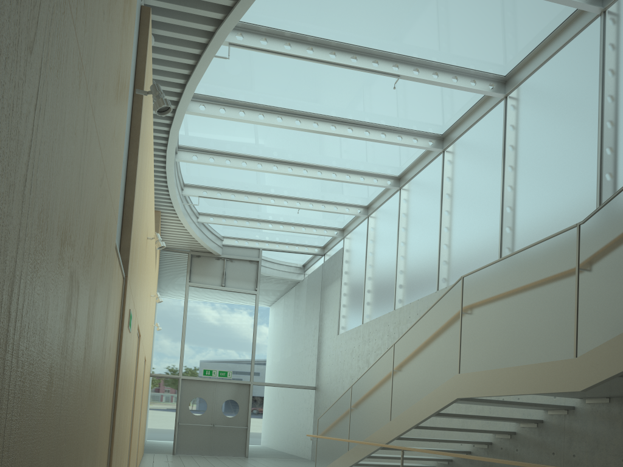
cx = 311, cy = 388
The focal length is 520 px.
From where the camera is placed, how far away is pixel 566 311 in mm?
3870

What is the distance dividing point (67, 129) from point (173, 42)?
227 inches

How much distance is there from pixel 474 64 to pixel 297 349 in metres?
9.19

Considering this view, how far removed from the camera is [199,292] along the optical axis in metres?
14.5

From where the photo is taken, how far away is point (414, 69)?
7.06 meters

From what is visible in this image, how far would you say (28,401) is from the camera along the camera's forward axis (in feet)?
3.84

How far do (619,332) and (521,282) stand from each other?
116cm

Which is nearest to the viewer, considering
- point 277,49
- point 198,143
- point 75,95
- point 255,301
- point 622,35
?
point 75,95

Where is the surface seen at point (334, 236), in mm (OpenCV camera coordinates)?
(629, -4082, 13883)

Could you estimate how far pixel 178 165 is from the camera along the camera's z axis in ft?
32.9

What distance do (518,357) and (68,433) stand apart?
3.69 metres

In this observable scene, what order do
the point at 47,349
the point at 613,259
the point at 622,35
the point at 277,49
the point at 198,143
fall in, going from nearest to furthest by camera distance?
the point at 47,349
the point at 613,259
the point at 622,35
the point at 277,49
the point at 198,143

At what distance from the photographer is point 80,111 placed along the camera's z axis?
1.51 metres

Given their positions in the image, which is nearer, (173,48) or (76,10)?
(76,10)

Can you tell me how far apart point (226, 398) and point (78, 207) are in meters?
13.2

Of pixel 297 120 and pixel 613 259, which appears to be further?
pixel 297 120

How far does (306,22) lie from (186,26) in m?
1.52

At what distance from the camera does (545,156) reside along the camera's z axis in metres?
6.55

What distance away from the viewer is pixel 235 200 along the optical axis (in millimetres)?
11453

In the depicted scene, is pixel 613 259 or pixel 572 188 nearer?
pixel 613 259

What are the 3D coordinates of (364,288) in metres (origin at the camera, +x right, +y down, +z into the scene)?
(1.26, -2.36, 12.22)

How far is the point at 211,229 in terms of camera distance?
13902 millimetres

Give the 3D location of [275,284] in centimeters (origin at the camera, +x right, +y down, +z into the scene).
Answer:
(-104, -303, 1515)
